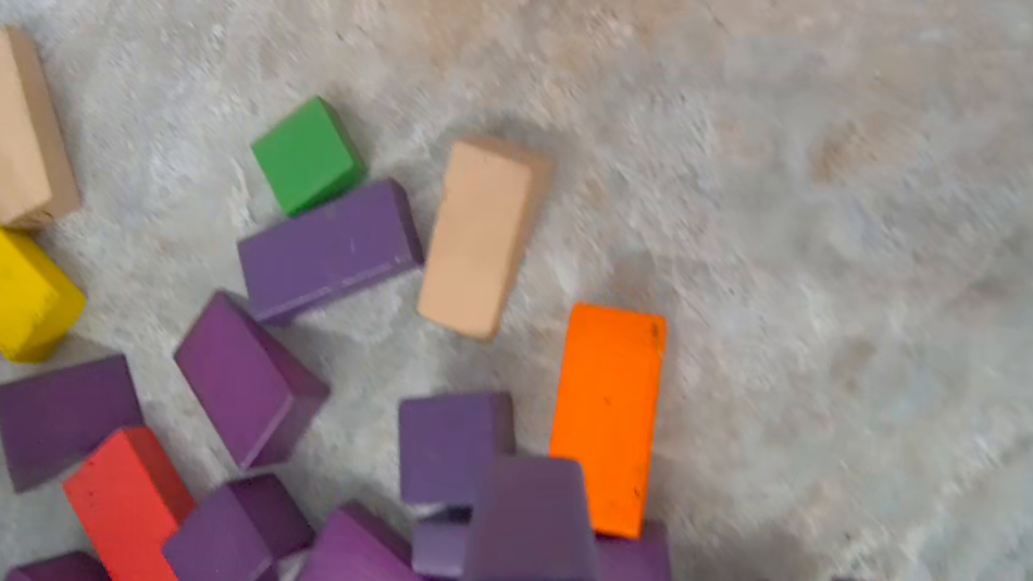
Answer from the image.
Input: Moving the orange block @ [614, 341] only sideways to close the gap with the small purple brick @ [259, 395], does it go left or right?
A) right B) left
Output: B
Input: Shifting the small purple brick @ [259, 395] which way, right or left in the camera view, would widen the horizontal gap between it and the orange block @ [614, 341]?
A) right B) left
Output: B
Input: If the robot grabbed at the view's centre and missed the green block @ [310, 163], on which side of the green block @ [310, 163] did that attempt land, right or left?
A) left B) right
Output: B
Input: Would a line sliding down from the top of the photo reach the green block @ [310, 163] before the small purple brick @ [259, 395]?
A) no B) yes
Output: B
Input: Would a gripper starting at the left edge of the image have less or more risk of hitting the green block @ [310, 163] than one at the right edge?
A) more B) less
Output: A
